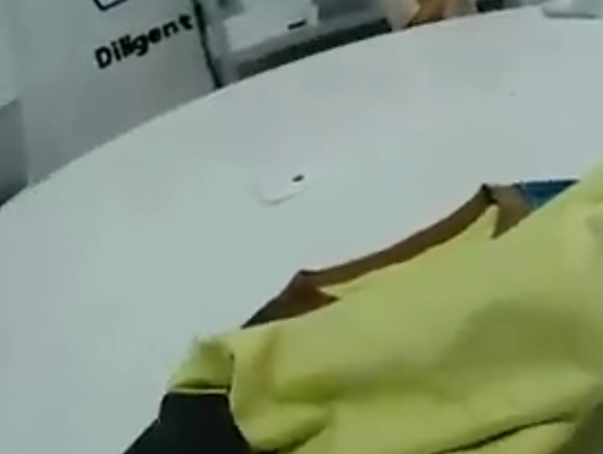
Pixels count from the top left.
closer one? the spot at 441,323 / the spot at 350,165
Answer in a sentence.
The spot at 441,323 is nearer.
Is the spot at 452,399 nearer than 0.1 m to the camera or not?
no
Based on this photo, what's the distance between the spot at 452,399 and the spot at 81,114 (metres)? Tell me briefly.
Roughly 2.538 m.
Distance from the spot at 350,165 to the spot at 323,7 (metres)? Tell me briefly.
~2.418 m
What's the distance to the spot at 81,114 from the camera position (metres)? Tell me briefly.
Close to 2.252 m.
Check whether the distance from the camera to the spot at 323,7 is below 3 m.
yes
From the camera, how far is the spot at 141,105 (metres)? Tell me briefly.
2.358 m.
